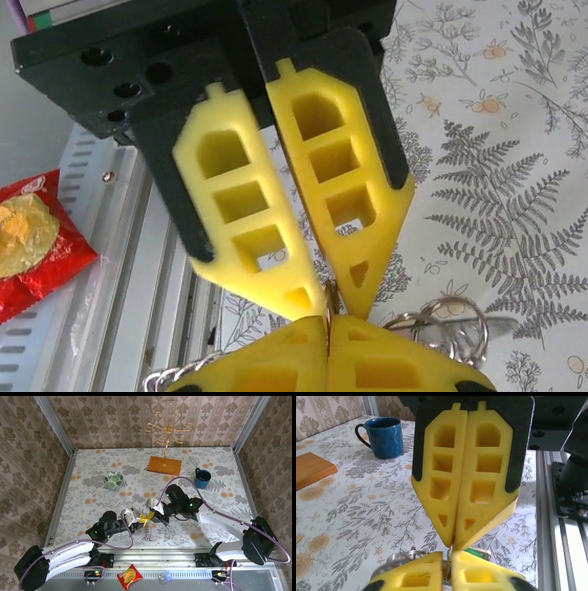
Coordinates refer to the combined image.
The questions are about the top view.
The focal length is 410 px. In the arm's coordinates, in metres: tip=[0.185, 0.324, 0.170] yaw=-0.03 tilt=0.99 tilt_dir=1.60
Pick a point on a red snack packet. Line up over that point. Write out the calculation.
Red snack packet: pixel (25, 244)
Where the gripper would land: (354, 390)
Offset right in the image ≈ -0.211 m
Offset up in the image ≈ 0.089 m
Image right, in the arm's axes = (cos(yaw), sin(yaw)) = (cos(-0.03), sin(-0.03)) = (1.000, -0.030)
Image up, in the arm's axes = (-sin(yaw), cos(yaw)) = (0.030, 1.000)
Move = offset right * image right + offset up * image up = -0.211 * (1.000, -0.030) + 0.089 * (0.030, 1.000) = (-0.208, 0.095) m
New position = tip + move = (0.185, 0.324) + (-0.208, 0.095) = (-0.023, 0.419) m
Length of the move = sqrt((-0.208)^2 + 0.095^2) = 0.229 m
Already lined up (within 0.02 m)? 0.229 >= 0.02, so no
